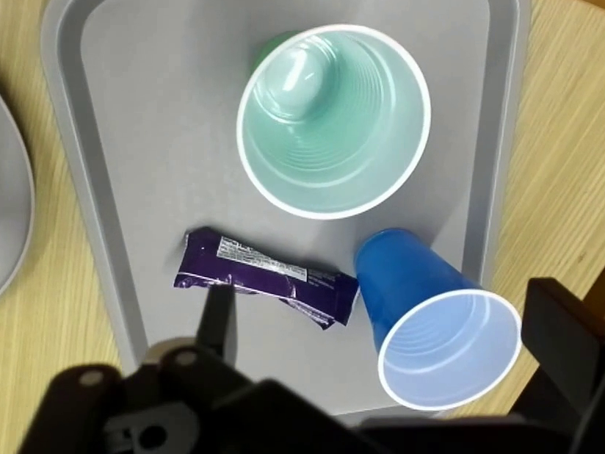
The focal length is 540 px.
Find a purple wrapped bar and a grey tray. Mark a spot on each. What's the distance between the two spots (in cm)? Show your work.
Purple wrapped bar: at (263, 273), depth ≈ 39.0 cm
Grey tray: at (150, 145), depth ≈ 36.3 cm
Gap across the image ≈ 11.6 cm
Depth gap = 39.0 − 36.3 = 2.7 cm
Distance = √(gap across the image² + depth gap²) = √(11.6² + 2.7²) = 11.9 cm
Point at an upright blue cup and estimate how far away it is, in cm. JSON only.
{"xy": [410, 285], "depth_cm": 34.5}
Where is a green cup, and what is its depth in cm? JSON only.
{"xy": [333, 123], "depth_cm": 34.7}
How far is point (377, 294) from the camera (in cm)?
37.0
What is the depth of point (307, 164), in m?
0.315
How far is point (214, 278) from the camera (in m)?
0.380
